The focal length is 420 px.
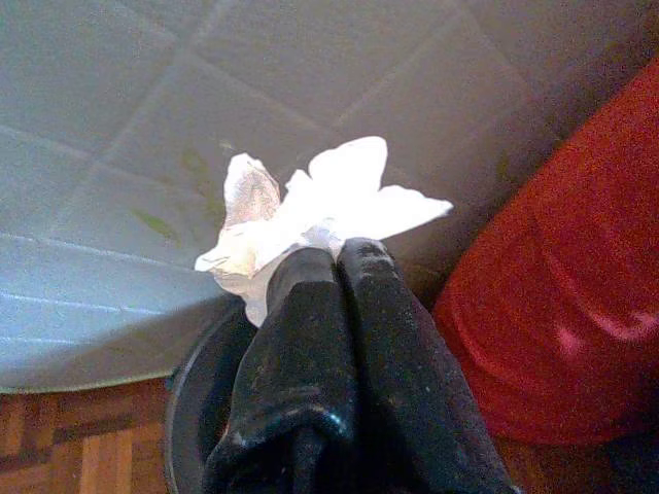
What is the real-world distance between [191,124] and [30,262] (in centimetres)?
20.3

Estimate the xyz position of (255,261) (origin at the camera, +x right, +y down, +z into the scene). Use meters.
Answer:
(-0.018, 0.005, 0.107)

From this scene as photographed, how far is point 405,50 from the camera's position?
0.231 meters

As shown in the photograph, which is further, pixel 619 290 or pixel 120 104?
pixel 619 290

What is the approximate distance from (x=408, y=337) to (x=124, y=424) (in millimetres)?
748

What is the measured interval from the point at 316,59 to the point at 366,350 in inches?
7.82

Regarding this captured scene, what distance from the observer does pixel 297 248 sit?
0.329 ft

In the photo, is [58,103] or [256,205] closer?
[256,205]

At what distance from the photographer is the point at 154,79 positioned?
21.1 cm

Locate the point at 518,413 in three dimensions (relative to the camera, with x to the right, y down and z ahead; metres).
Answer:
(0.228, 0.205, 0.490)

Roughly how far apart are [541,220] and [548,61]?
0.103 m

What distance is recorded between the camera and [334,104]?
25.3 cm

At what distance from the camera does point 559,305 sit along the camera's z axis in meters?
0.307

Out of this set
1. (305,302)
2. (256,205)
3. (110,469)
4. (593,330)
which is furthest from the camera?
(110,469)

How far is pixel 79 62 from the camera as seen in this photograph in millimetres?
195

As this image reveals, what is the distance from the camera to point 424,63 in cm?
24.2

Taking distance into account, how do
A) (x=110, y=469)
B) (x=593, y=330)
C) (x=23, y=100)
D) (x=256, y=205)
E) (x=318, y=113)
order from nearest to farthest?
(x=256, y=205) < (x=23, y=100) < (x=318, y=113) < (x=593, y=330) < (x=110, y=469)

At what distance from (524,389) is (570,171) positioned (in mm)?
272

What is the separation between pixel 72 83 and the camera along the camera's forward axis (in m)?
0.203

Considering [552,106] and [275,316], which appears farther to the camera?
[552,106]

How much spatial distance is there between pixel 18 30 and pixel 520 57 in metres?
0.264

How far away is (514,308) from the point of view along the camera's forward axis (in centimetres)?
34.4

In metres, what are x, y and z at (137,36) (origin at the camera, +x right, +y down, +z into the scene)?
(-0.087, -0.095, 0.190)
